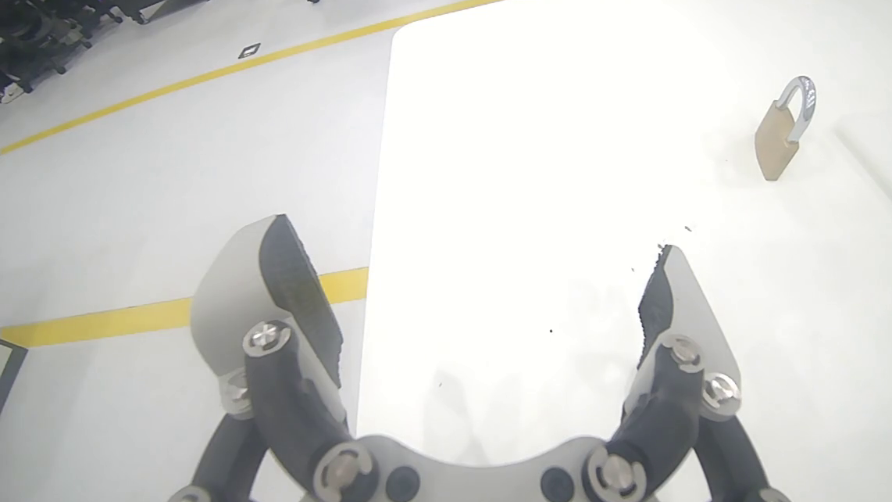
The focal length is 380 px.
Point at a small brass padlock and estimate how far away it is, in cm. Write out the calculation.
Position in the image: (779, 133)
Edges: (761, 170), (808, 77)
Apparent size = √((808 − 761)² + (170 − 77)²) = 104 px
Real size ≈ 6.5 cm
Depth = focal length × real size / apparent size = 380 × 6.5 / 104 = 23.8 cm
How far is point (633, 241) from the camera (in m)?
0.25
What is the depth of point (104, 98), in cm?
230.4
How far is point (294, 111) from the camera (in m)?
1.68
